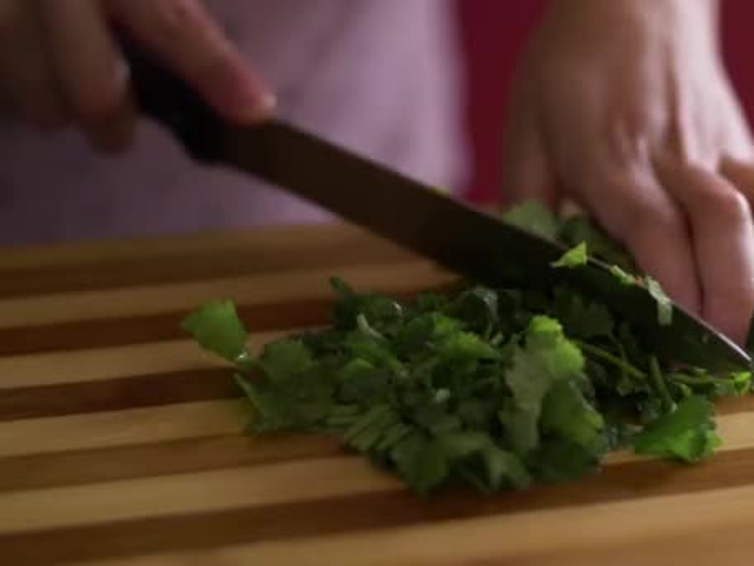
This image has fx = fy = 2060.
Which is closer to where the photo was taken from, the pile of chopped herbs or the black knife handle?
The pile of chopped herbs
